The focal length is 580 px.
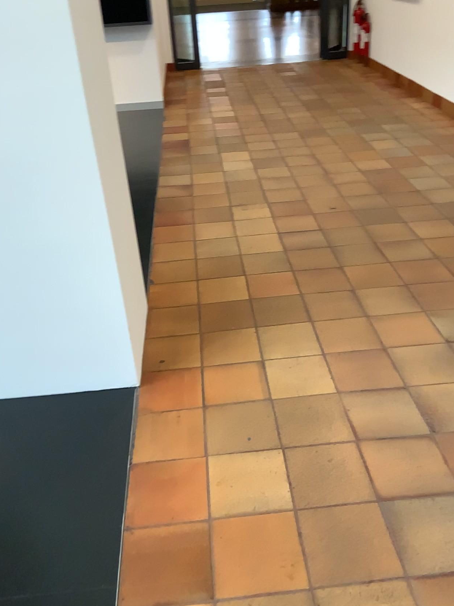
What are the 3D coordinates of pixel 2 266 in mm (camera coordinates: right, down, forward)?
(-740, -121, 1929)

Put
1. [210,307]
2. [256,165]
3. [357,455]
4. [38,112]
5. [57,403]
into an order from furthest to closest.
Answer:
[256,165], [210,307], [57,403], [357,455], [38,112]

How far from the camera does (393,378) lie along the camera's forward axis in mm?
2209

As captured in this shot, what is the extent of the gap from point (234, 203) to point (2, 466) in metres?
2.43

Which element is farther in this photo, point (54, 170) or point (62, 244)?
point (62, 244)

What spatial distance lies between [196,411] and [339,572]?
79cm

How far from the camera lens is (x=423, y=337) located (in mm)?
2428

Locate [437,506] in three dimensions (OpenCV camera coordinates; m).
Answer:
(0.61, 0.59, 1.69)

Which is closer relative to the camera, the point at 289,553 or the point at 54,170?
the point at 289,553

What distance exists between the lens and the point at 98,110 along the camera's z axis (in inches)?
88.6

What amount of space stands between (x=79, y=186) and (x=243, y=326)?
1047mm

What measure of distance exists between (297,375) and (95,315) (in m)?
0.81

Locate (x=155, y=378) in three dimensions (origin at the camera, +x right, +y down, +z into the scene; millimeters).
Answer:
(-283, 299, 2317)

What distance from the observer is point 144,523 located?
1.72 meters

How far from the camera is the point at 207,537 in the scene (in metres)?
1.66

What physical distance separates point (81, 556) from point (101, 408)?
629 millimetres

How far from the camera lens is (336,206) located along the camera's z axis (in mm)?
3783

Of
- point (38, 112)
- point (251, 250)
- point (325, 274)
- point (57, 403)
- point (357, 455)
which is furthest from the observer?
point (251, 250)

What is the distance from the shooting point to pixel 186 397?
2.21 metres

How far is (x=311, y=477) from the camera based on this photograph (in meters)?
1.82

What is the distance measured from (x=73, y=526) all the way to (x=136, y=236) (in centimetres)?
205

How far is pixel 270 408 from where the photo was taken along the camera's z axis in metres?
2.12

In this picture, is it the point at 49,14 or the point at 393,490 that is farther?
the point at 393,490
